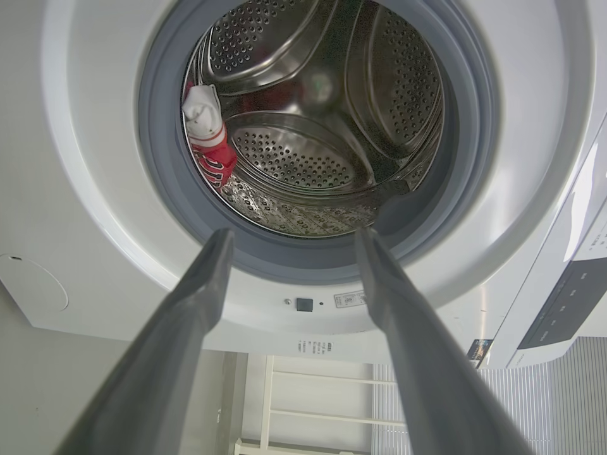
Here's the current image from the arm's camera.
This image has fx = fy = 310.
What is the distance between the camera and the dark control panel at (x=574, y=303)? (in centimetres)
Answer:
38.7 cm
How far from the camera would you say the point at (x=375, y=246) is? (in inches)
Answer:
3.8 in
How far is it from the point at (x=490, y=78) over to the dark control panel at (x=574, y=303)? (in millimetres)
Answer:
312 mm
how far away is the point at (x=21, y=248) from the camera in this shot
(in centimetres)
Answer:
40.0 cm
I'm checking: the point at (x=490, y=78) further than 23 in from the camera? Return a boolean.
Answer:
false
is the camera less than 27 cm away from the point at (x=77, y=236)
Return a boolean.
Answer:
false
